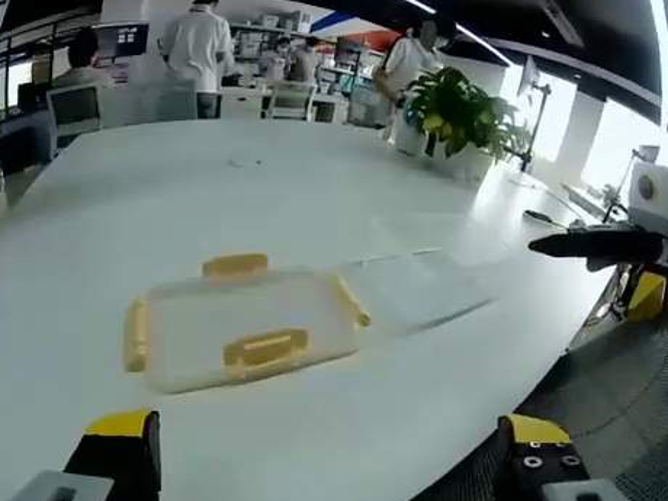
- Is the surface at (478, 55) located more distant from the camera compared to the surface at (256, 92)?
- yep
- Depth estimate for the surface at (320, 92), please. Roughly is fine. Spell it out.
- three thousand five hundred eighty-two millimetres
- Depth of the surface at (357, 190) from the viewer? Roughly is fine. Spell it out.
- five hundred sixty-five millimetres
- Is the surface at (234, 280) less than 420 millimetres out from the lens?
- yep
